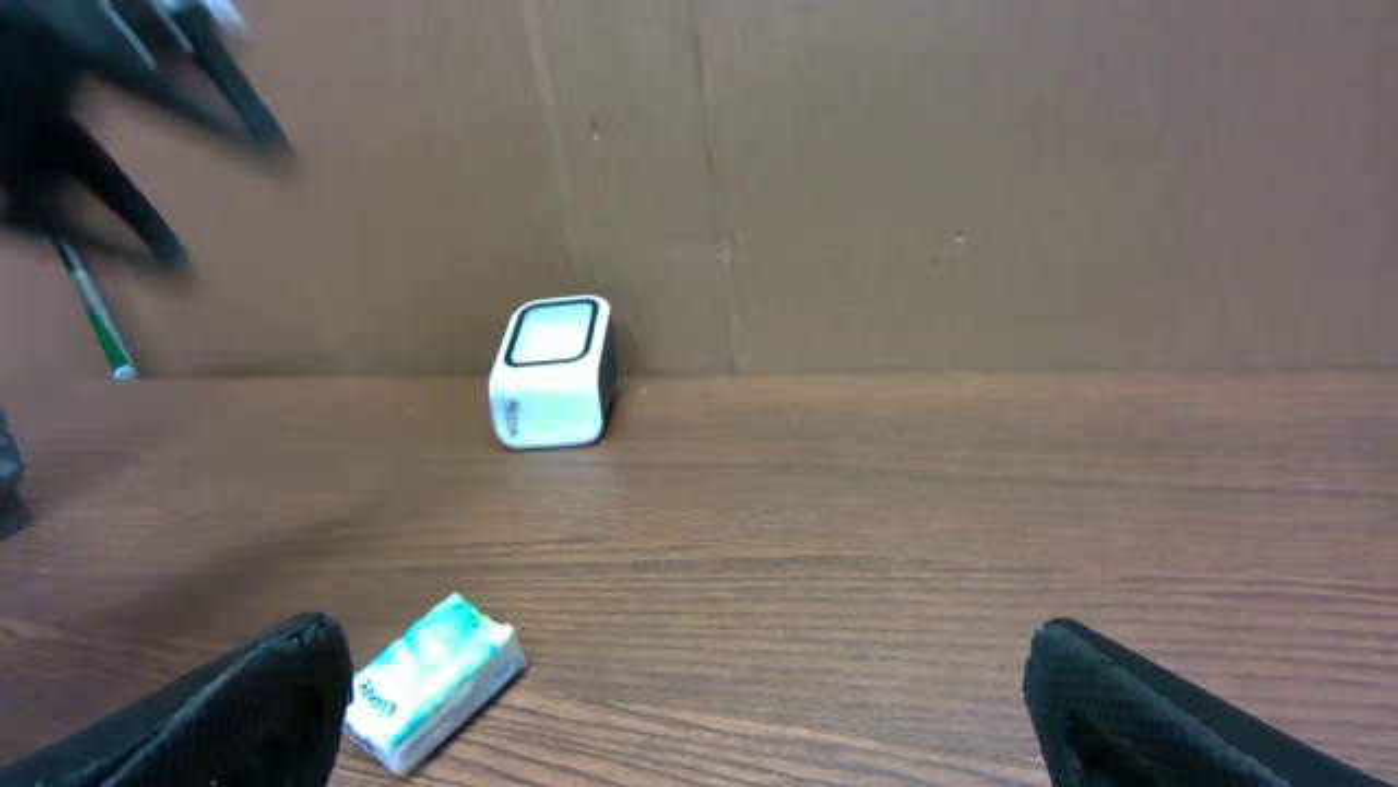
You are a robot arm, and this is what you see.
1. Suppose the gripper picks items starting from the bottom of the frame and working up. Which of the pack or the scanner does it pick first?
the pack
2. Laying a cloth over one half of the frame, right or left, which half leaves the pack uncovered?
right
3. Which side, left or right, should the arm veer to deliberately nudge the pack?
left
